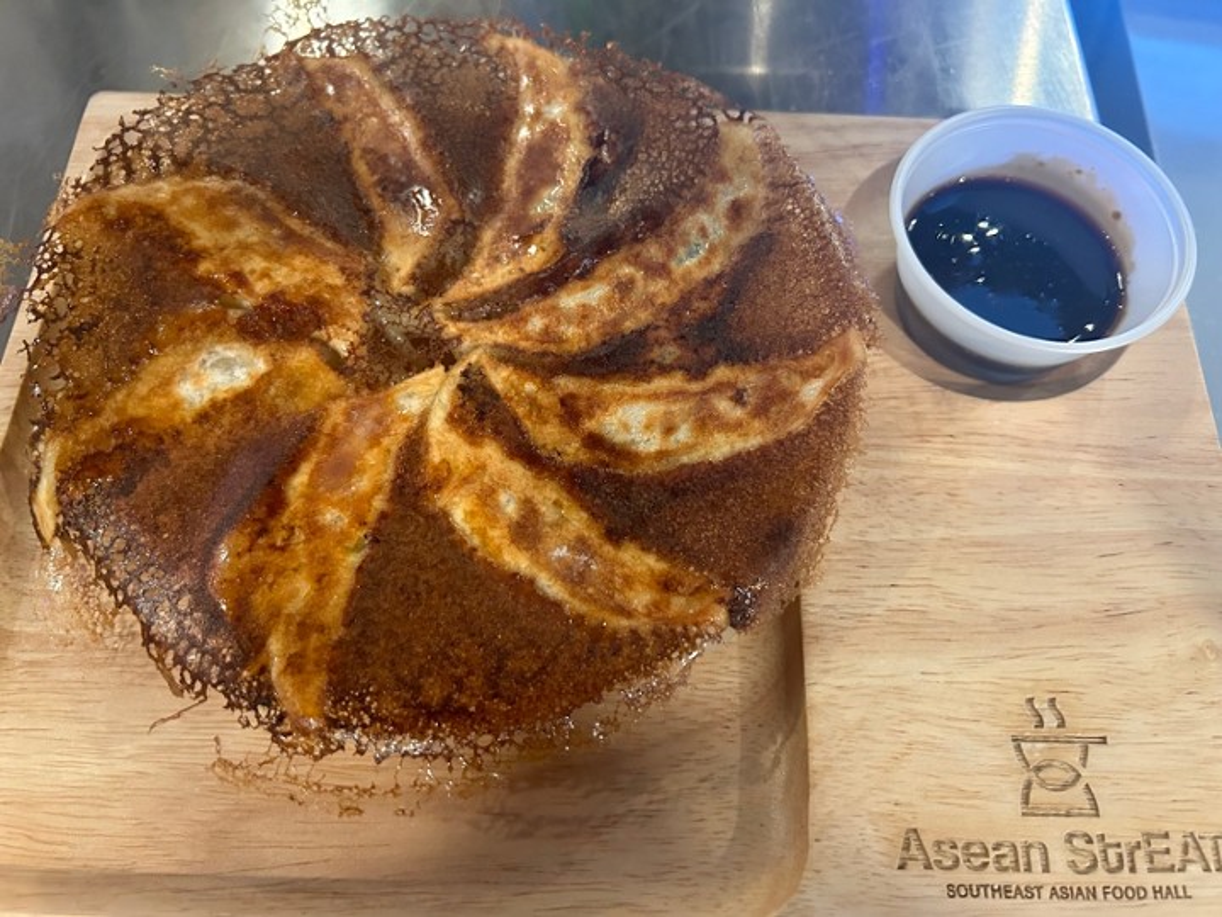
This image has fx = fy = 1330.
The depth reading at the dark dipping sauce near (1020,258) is 31.2 centimeters.
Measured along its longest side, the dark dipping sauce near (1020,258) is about 5.4 centimeters.
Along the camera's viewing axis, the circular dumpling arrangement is 27.7 centimeters out.
